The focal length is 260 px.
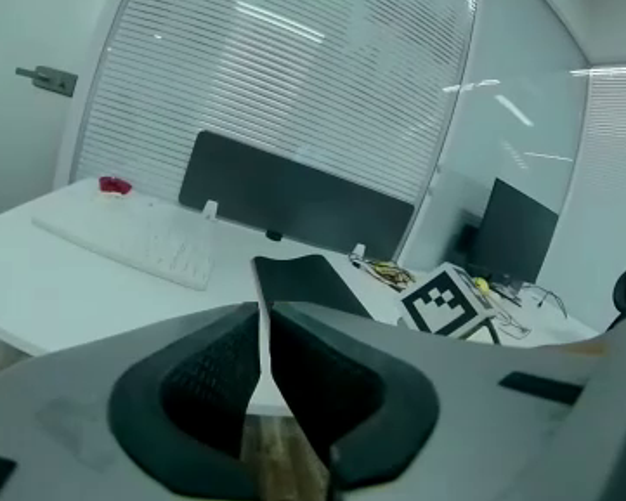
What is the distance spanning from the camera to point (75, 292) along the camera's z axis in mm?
277

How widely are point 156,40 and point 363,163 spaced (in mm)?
770

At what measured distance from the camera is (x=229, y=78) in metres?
0.612

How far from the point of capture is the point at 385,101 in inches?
31.31

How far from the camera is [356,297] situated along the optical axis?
2.232ft

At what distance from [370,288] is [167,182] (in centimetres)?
67.0

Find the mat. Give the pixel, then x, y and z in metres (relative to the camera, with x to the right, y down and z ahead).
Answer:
(306,283), at (-0.015, 0.076, 0.622)

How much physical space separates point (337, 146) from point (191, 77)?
50.7 cm

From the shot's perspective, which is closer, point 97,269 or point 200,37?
point 97,269

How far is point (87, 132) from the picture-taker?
0.537 meters

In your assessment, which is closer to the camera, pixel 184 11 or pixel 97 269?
pixel 97 269

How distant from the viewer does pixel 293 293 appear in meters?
0.562

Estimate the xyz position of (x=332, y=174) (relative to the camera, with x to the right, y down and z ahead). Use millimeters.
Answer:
(65, -235, 803)

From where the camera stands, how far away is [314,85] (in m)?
0.700

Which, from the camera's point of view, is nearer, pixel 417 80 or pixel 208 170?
pixel 208 170

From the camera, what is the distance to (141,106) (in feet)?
1.844

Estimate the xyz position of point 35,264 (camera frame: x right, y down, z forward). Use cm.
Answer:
(-39.1, 5.0, 26.0)

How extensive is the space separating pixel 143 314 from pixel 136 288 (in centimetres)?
5.8
